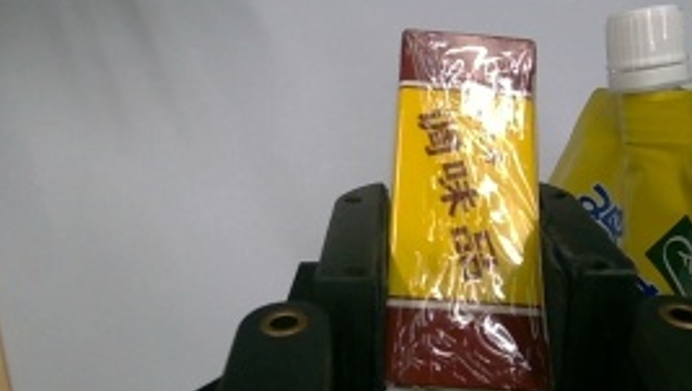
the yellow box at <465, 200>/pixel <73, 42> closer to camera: The yellow box at <465, 200>
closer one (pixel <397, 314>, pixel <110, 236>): Pixel <397, 314>
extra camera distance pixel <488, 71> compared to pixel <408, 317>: 2 centimetres
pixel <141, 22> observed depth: 40 centimetres
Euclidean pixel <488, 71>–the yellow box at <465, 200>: 3 centimetres
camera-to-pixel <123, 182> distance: 35 centimetres
